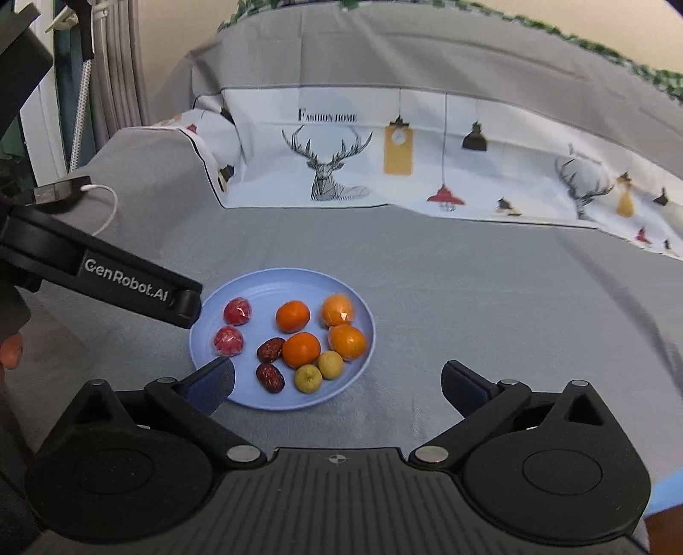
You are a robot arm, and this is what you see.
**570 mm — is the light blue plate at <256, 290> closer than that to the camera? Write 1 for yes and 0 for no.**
1

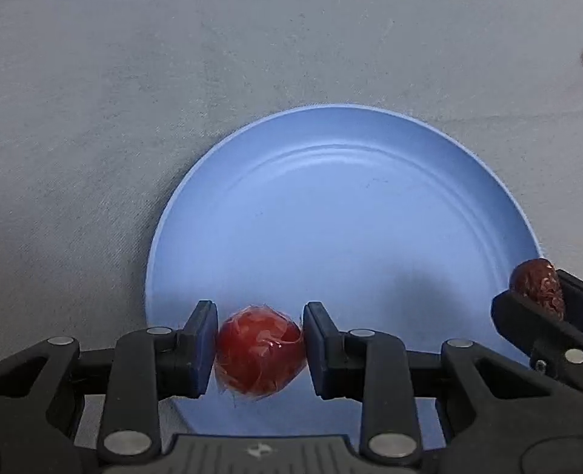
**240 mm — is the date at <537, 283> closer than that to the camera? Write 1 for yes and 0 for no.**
1

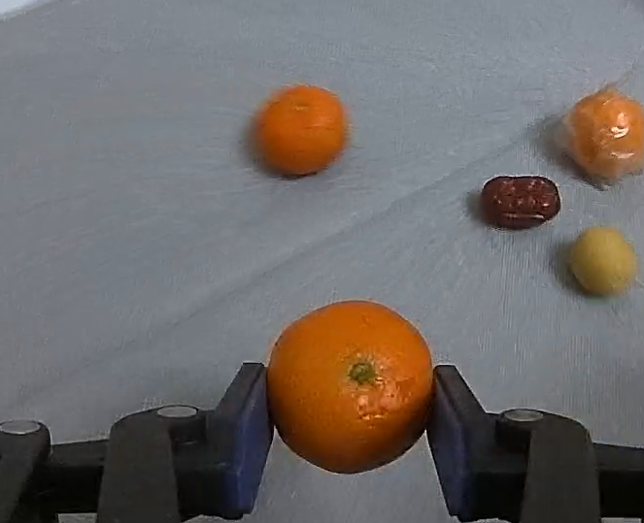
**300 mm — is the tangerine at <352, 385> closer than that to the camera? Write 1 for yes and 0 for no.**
1

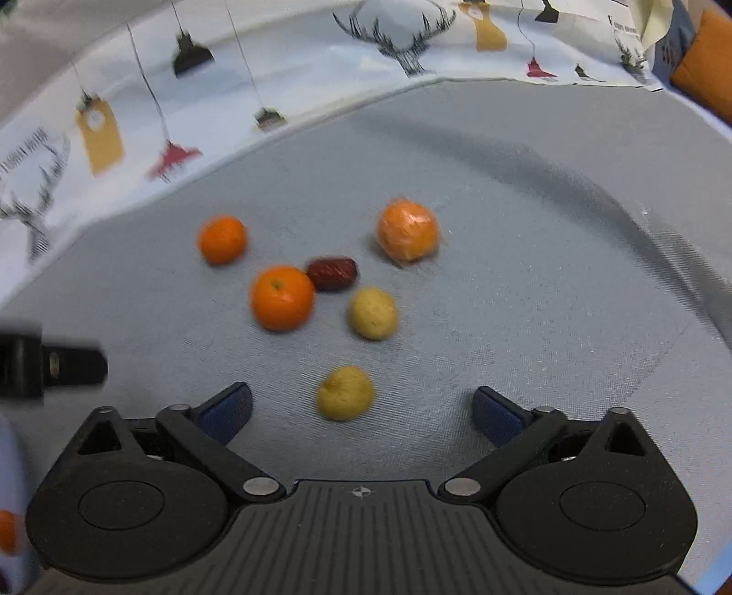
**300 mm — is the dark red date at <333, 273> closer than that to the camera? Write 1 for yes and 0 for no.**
1

